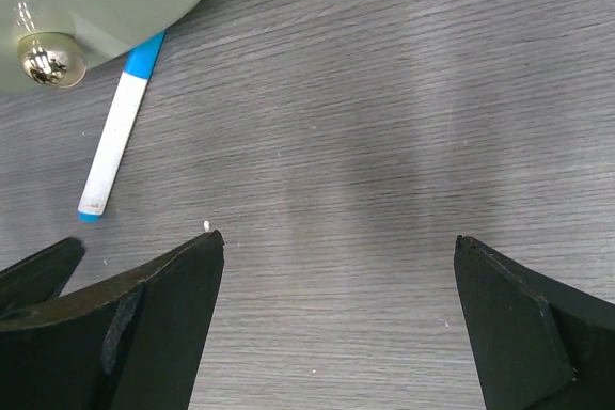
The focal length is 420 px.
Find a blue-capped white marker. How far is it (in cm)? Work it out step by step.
Location: (141, 61)
Edges: (106, 121), (131, 129)
Size in pixels = √((131 - 106)² + (129 - 121)²) = 26 px
Physical size ≈ 1.4 cm
Depth = focal length × physical size / size in pixels = 420 × 1.4 / 26 = 22.6 cm
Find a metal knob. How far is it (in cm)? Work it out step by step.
Location: (50, 56)
Edges: (51, 33), (51, 85)
Size in pixels = 85 - 33 = 52 px
Physical size ≈ 2.0 cm
Depth = focal length × physical size / size in pixels = 420 × 2.0 / 52 = 16.2 cm
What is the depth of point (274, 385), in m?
0.229
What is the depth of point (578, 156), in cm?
16.6
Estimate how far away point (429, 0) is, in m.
0.174
